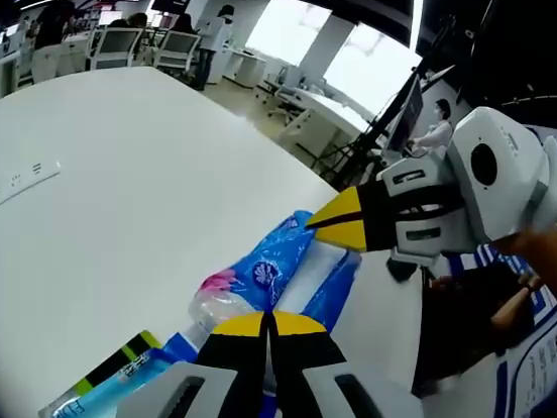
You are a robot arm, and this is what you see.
Looking at this photo, is the surface at [253, 62] farther from the camera than the surface at [256, 110]?
yes

Looking at this photo, is the surface at [419, 182] farther from the camera than the surface at [345, 62]?
no

Looking at this photo, is the surface at [197, 72] farther from the camera than the surface at [124, 258]?
yes

From this vantage point, how far off is the surface at [383, 338]?
about 0.8 ft

Please determine how far apart the surface at [419, 182] and the surface at [124, 258] are.
about 0.8 ft

